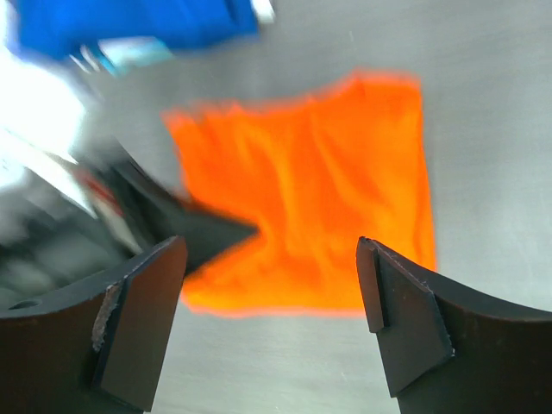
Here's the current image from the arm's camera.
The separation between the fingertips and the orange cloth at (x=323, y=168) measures 7 inches.
